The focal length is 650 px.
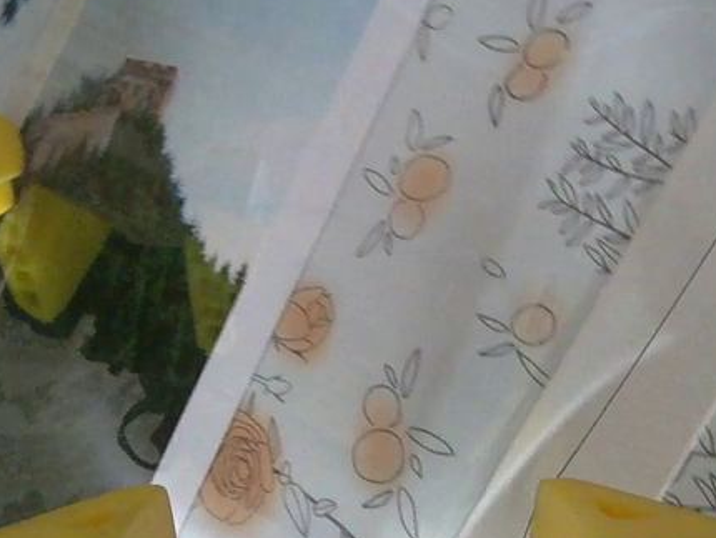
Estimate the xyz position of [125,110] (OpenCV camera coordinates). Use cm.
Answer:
(-8.3, -5.6, 22.9)

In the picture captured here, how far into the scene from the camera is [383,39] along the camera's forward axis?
0.164 meters

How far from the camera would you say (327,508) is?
0.458 ft

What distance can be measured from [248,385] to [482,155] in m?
0.079

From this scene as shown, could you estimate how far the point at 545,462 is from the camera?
115 millimetres

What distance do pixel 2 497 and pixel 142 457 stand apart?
7.3cm

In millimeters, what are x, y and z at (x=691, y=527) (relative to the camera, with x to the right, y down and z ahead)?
(38, 30, 75)

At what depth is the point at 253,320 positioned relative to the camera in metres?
0.165

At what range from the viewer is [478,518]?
4.71 inches

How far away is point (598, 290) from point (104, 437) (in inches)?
5.73

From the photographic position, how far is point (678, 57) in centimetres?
12.0

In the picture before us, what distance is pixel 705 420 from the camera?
0.337 ft

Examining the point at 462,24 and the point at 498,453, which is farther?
the point at 462,24

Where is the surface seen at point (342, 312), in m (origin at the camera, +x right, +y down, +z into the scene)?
(-0.004, 0.010, 0.151)

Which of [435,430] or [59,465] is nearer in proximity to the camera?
[435,430]

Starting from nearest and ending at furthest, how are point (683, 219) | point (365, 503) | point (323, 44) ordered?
point (683, 219), point (365, 503), point (323, 44)

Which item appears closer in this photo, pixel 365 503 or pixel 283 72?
pixel 365 503

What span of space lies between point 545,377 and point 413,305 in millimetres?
32

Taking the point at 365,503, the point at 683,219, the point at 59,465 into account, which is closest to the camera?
the point at 683,219

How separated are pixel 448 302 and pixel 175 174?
10.7cm

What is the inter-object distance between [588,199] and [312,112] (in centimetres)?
8.0

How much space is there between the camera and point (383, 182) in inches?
6.02

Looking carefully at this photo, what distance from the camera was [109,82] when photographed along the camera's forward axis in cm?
24.1
